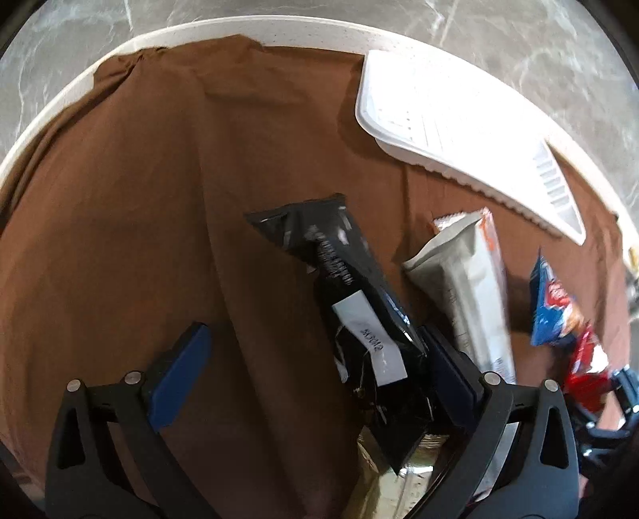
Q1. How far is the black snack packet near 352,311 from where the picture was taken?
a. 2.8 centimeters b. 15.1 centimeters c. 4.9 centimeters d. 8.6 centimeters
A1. d

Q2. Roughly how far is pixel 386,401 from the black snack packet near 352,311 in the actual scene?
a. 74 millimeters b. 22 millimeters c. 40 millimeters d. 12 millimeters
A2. c

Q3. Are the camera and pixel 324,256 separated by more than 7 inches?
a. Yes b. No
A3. b

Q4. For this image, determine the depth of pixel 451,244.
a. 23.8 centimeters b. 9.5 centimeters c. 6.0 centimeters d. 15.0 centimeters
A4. b

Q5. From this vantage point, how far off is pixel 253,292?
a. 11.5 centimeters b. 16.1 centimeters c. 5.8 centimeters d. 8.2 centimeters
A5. a

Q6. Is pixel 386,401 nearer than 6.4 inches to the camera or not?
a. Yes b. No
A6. a

